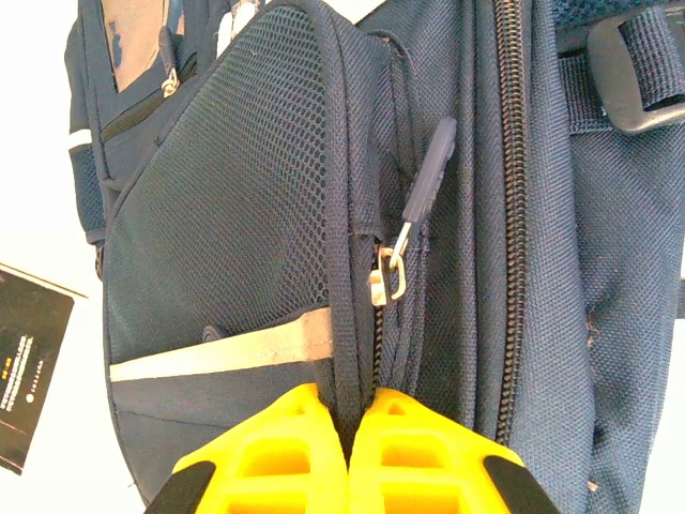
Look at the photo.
Relative to the camera, the zip slider at [379, 286] sits at a depth of 0.093 m.
Taking the point at [620, 311] as the reference, the point at [71, 92] is farther away by 0.226 m.
Going straight from the point at [623, 45] to the zip slider at [379, 286] covers 0.104 m.
From the camera's viewpoint, the farther of the point at [88, 187] and the point at [623, 45] is the point at [88, 187].
The point at [544, 151] appears at a camera distance of 0.107 m.
The distance from the camera to the point at [257, 371] is 0.115 m.
The camera is separated from the point at [614, 402] by 0.120 m.
